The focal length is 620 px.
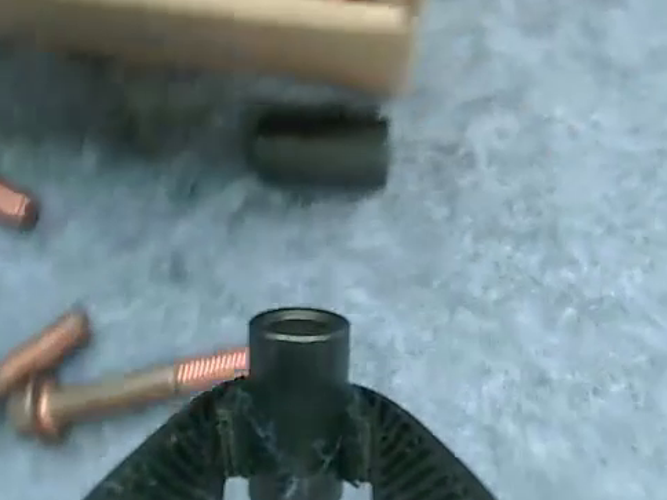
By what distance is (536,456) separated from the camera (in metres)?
0.169

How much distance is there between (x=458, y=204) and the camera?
169 mm

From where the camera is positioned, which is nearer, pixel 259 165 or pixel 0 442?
pixel 259 165

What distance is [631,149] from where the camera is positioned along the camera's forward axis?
16.5 cm

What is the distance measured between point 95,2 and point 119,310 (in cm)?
8.7

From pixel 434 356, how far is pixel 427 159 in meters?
0.054

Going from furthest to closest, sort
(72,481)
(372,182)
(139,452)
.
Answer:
(72,481) > (372,182) > (139,452)

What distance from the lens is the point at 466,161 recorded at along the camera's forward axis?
0.553ft

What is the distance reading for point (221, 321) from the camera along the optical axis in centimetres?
17.7

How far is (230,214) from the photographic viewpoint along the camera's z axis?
17.6 centimetres

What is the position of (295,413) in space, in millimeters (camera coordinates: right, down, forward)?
(-7, 28, 106)

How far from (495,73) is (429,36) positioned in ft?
0.066

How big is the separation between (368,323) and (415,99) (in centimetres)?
6.2

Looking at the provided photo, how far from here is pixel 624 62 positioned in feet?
0.539

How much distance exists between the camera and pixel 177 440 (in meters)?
0.103

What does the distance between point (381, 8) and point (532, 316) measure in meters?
0.091

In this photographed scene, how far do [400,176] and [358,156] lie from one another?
0.060 feet

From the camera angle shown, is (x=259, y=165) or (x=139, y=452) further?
(x=259, y=165)

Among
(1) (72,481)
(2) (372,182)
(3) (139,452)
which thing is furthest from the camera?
(1) (72,481)

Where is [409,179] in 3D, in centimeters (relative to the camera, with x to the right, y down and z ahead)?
(2.1, -1.9, 17.0)

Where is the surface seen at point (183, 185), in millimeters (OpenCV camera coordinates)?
(-42, -18, 177)

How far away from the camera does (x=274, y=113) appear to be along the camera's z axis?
17.3 centimetres

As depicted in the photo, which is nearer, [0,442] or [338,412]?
[338,412]
